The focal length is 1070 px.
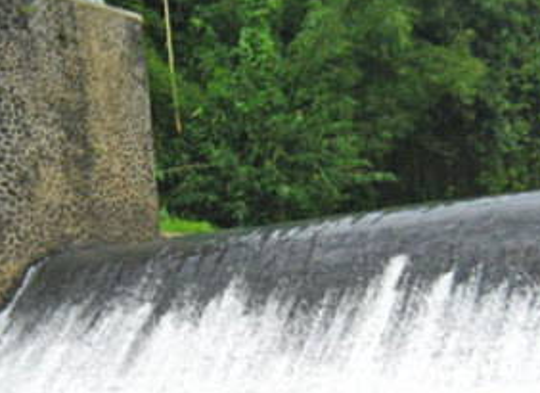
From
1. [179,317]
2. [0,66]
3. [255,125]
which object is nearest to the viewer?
[179,317]

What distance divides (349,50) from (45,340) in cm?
1155

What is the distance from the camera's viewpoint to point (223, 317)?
11064 millimetres

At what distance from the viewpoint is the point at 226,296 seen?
11.3 metres

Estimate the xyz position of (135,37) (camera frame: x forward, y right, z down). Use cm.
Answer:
(1645, -205, -240)

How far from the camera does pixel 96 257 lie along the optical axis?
1342cm

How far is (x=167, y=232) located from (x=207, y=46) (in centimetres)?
578

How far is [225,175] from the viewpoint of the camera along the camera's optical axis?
21192 millimetres

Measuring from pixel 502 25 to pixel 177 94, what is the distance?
739 cm

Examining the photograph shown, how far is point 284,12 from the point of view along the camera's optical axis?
2300cm

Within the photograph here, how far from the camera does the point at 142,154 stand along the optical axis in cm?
1619

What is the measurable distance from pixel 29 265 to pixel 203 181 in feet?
24.8

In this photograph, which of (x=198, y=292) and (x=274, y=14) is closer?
(x=198, y=292)

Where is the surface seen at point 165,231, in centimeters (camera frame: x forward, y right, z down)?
(1888, -184, 61)

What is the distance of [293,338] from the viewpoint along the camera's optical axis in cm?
1028

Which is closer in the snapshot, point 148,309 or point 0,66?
point 148,309

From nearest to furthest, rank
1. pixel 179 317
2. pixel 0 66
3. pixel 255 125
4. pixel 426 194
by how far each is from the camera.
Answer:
pixel 179 317 → pixel 0 66 → pixel 255 125 → pixel 426 194

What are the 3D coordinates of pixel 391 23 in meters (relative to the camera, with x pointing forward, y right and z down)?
(21.31, 2.34, -3.31)

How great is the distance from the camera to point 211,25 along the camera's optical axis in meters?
23.3

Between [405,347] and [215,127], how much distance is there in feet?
41.6

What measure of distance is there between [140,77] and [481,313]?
8.51 m

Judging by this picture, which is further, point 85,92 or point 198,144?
point 198,144

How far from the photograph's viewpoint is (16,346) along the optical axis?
40.7ft
